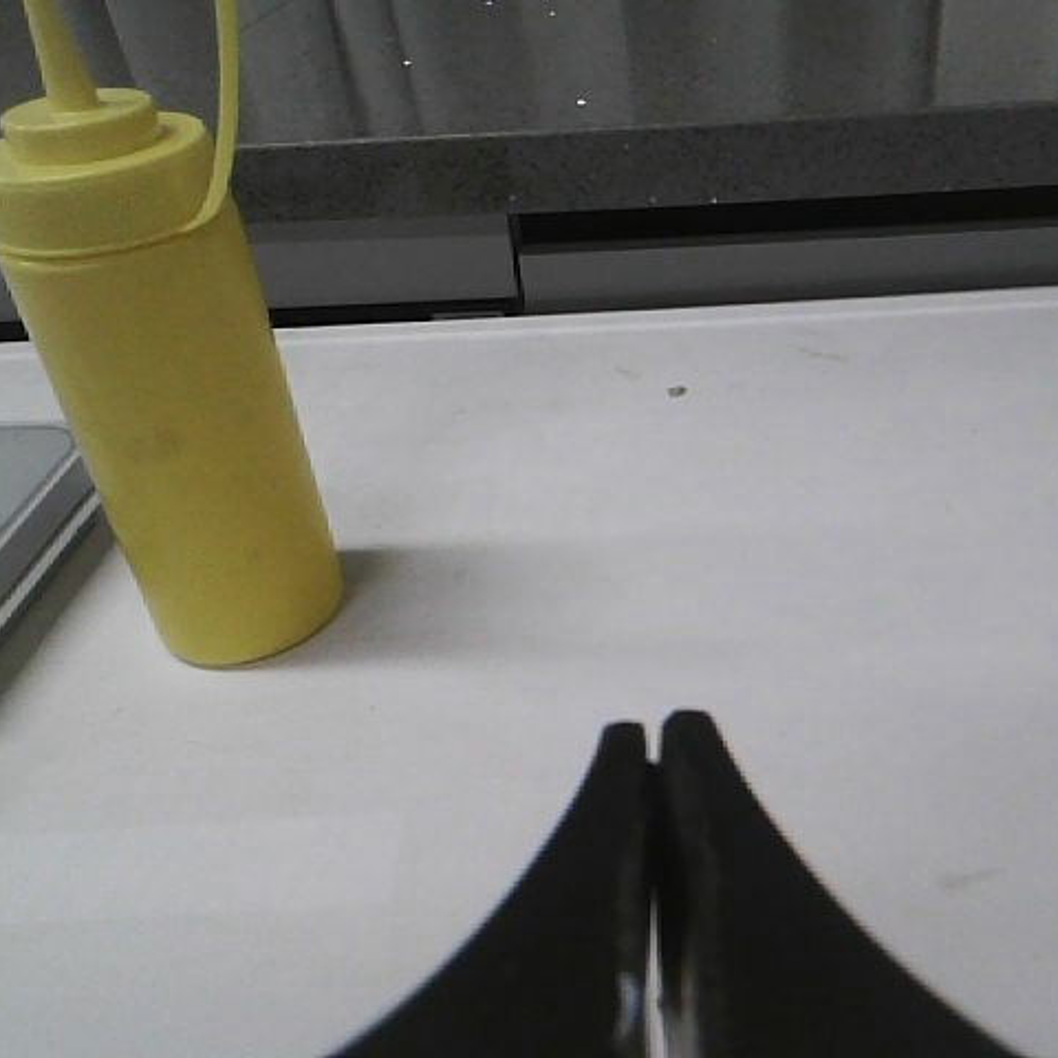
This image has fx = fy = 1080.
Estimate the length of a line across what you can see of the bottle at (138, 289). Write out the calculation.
Real size ≈ 17.3 cm
Edge pixels: (101, 88), (209, 664)
Apparent size = √((209 - 101)² + (664 - 88)²) = 586 px
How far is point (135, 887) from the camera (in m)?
0.288
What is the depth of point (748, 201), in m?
0.537
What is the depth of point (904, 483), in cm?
42.4
